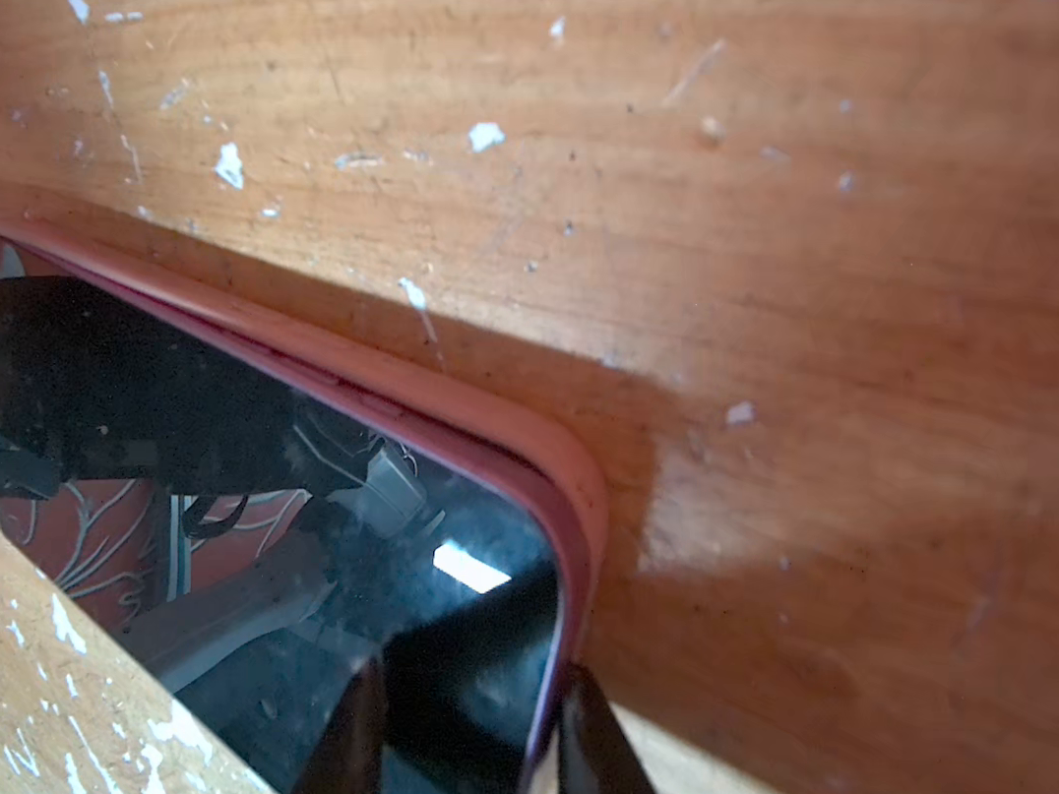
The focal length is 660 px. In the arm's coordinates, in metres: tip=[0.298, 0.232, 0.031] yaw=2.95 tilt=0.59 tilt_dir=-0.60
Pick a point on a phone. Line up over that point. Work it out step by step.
Phone: pixel (272, 500)
Spot straight below the gripper: (463, 701)
Error right in the picture ≈ -0.036 m
Error up in the picture ≈ 0.021 m
Picture right, in the arm's axes = (cos(yaw), sin(yaw)) = (cos(2.95), sin(2.95)) = (-0.982, 0.190)
Picture up, in the arm's axes = (-sin(yaw), cos(yaw)) = (-0.190, -0.982)
Move = error right × picture right + error up × picture up = -0.036 × (-0.982, 0.190) + 0.021 × (-0.190, -0.982) = (0.031, -0.027) m
New position = tip + move = (0.298, 0.232) + (0.031, -0.027) = (0.329, 0.205) m
Length of the move = √(0.031² + (-0.027)²) = 0.041 m
Lined up to begin with (within 0.02 m)? 0.041 ≥ 0.02, so no
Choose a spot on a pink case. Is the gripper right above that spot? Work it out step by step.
Pink case: pixel (475, 430)
Spot straight below the gripper: (463, 701)
Error right in the picture ≈ -0.001 m
Error up in the picture ≈ 0.036 m
Picture right, in the arm's axes = (cos(yaw), sin(yaw)) = (cos(2.95), sin(2.95)) = (-0.982, 0.190)
Picture up, in the arm's axes = (-sin(yaw), cos(yaw)) = (-0.190, -0.982)
Move = error right × picture right + error up × picture up = -0.001 × (-0.982, 0.190) + 0.036 × (-0.190, -0.982) = (-0.006, -0.036) m
New position = tip + move = (0.298, 0.232) + (-0.006, -0.036) = (0.292, 0.196) m
Length of the move = √((-0.006)² + (-0.036)²) = 0.036 m
Lined up (within 0.02 m)? 0.036 ≥ 0.02, so no
